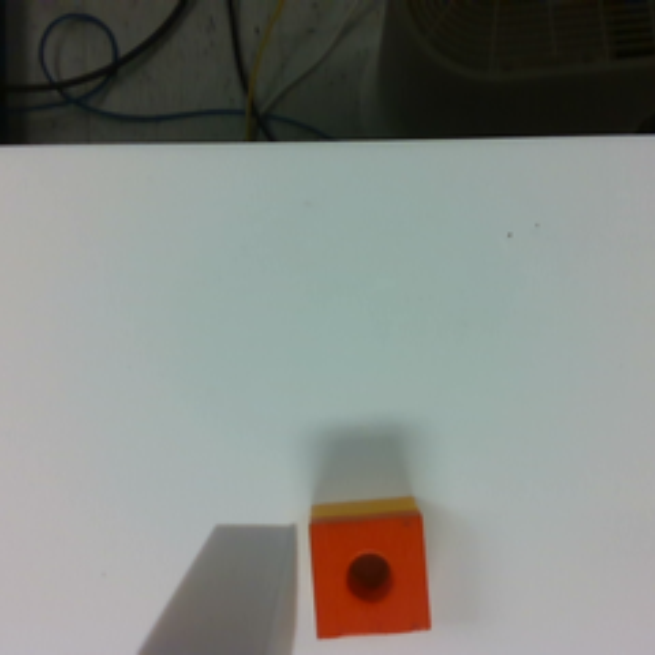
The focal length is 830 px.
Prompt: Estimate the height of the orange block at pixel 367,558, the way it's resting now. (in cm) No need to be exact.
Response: 3

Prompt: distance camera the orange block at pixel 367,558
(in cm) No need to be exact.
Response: 30

